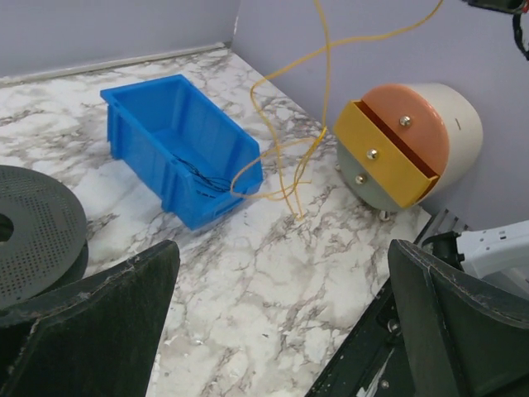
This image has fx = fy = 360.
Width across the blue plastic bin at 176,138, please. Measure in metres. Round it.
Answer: My estimate is 0.17 metres.
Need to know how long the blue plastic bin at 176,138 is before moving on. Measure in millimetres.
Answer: About 259 millimetres.
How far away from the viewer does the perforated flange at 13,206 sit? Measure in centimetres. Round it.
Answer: It's roughly 42 centimetres from the lens.
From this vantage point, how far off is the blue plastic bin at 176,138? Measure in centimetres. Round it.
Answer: Its depth is about 69 centimetres.
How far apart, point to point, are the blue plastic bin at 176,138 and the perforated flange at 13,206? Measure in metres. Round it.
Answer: Somewhere around 0.31 metres.
